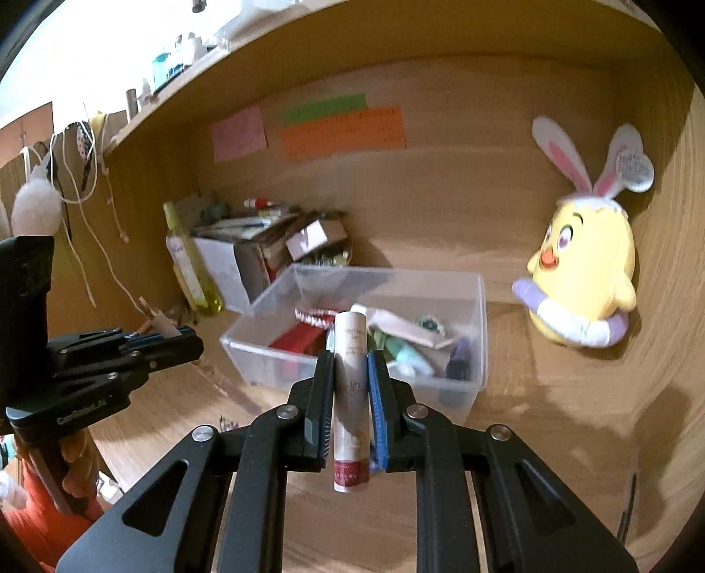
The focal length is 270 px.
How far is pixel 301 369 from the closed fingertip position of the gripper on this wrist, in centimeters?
12.3

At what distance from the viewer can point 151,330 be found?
0.501 feet

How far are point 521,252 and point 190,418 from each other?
0.51m

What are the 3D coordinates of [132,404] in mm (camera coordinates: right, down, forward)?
(-321, 167, 285)

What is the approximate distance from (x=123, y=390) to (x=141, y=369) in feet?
0.06

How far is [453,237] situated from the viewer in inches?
15.04

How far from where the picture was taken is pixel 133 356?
0.11 m

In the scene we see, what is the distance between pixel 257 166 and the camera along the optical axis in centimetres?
44.5

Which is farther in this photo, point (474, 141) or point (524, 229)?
point (524, 229)

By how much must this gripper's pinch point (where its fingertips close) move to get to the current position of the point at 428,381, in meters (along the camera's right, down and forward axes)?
(0.059, 0.029, 0.059)

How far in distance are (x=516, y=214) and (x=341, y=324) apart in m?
0.33

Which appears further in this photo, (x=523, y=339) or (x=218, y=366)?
(x=218, y=366)

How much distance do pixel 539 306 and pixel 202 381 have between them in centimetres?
41.5

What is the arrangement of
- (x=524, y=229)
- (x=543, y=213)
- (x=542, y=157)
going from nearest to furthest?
(x=542, y=157) < (x=543, y=213) < (x=524, y=229)

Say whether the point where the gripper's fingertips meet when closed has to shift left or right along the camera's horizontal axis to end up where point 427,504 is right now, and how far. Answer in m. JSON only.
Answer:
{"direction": "right", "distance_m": 0.017}

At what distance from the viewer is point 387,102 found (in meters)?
0.31

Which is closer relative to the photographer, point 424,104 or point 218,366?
point 424,104

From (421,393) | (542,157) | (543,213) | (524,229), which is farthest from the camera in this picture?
(524,229)

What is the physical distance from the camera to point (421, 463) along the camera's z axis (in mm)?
62

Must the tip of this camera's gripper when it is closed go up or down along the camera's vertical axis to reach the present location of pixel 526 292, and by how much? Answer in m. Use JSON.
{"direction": "up", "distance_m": 0.036}

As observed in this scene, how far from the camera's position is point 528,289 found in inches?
9.74

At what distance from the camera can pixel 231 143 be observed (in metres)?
0.43

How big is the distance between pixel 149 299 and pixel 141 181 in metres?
0.24

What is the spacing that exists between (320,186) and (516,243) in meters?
0.32

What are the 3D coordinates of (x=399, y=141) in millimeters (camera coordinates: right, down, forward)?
(73, -211, 334)

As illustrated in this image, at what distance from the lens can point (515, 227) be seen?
1.081 ft

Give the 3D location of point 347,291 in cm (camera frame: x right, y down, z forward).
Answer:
(0.0, -0.2, 36.9)
